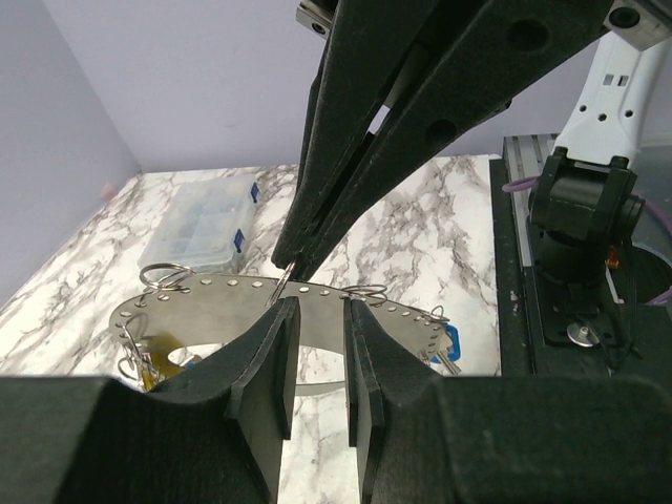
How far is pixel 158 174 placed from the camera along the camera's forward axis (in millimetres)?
850

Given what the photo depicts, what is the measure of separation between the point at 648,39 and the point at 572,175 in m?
0.31

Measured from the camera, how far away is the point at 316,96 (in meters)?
0.15

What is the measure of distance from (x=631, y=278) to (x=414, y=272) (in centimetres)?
23.4

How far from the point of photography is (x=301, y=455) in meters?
0.37

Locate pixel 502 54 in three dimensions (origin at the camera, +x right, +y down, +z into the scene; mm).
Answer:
(35, -43, 87)

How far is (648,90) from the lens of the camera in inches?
13.13

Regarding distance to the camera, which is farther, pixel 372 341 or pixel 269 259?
pixel 269 259

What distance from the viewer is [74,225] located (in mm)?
749

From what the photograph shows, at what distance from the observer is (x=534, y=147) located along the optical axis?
2.137ft

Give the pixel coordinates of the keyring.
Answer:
(182, 281)

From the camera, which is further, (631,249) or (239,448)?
(631,249)

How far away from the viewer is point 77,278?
636mm

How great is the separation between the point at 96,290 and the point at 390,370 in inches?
25.17

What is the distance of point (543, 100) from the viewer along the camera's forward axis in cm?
62.8

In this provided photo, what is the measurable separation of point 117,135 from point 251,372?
914 mm

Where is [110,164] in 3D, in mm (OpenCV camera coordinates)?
(-462, -187, 825)

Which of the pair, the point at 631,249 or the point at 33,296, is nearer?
the point at 631,249
